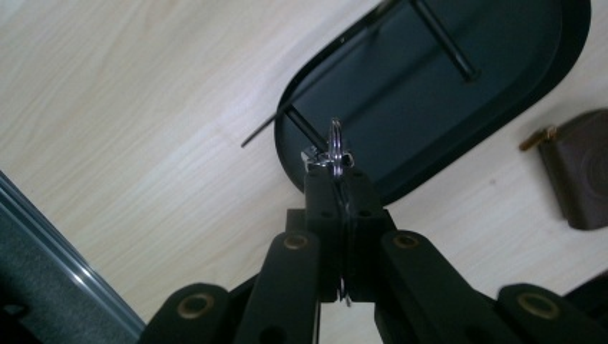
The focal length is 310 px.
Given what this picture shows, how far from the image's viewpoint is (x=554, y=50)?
28.7 cm

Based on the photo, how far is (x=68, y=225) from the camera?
345 mm

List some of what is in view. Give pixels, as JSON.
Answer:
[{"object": "key ring", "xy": [334, 142]}]

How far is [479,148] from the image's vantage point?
0.308 metres

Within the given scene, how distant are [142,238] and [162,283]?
56mm

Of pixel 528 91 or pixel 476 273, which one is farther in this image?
pixel 476 273

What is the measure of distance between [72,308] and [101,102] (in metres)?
1.212

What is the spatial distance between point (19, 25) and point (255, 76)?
23.7 centimetres

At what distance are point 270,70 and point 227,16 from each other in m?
0.064

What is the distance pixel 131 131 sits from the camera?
1.053 feet

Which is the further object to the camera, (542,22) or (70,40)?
(70,40)

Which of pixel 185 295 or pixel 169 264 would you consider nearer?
pixel 185 295

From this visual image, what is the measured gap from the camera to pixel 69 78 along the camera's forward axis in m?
0.312

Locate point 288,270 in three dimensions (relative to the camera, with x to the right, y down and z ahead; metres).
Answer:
(-0.003, 0.020, 0.063)

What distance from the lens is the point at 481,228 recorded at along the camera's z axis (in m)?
0.323

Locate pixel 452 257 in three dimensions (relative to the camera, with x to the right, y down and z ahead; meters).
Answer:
(0.158, 0.091, 0.330)

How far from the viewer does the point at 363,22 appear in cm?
28.9

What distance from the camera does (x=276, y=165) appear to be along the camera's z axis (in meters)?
0.321
